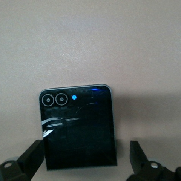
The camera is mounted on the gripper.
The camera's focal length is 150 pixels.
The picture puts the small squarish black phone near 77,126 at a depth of 0.145 m.
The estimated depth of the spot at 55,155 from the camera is 0.148 m.
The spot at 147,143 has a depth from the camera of 0.152 m.
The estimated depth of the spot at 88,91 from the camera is 0.144 m.
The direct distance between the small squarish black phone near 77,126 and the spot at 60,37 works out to 0.093 m.
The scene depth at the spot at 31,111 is 0.159 m.
